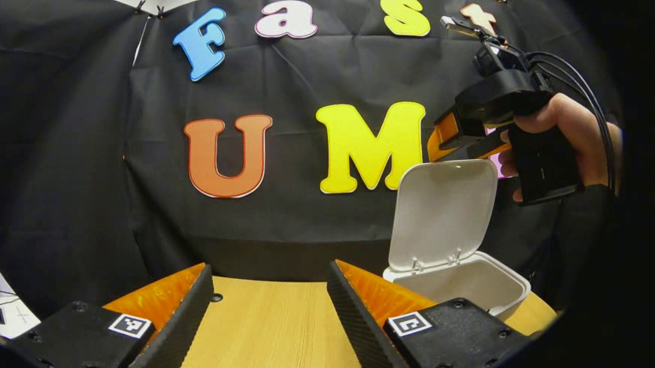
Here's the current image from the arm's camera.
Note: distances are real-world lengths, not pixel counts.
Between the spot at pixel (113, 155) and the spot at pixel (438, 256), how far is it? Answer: approximately 0.978 meters
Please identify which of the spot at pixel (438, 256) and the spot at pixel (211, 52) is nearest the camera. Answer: the spot at pixel (438, 256)
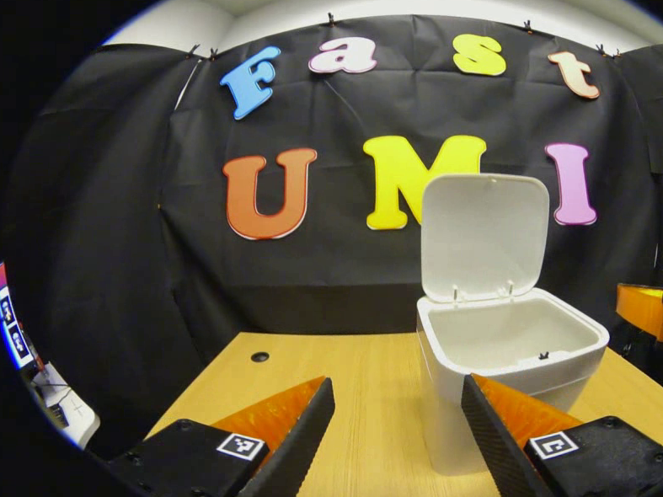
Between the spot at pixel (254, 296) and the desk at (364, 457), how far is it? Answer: approximately 0.627 meters
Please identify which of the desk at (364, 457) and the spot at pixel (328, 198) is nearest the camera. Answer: the desk at (364, 457)
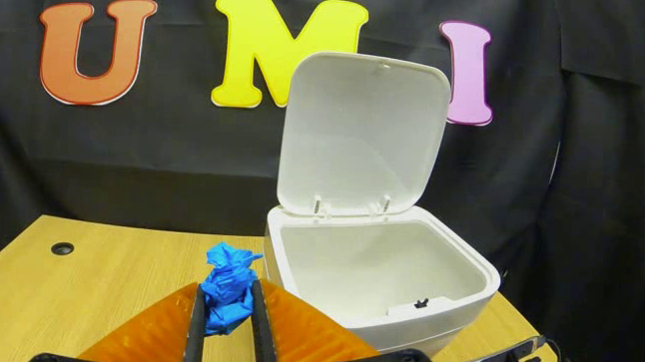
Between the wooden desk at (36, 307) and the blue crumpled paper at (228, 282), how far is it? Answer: approximately 0.544 meters
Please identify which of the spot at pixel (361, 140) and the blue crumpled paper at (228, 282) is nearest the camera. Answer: the blue crumpled paper at (228, 282)
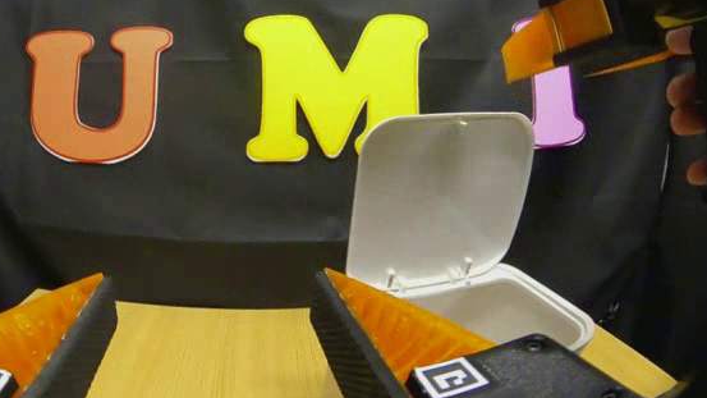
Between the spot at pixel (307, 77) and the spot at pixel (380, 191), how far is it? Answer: approximately 0.412 meters
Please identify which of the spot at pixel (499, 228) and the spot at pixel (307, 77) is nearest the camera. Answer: the spot at pixel (499, 228)
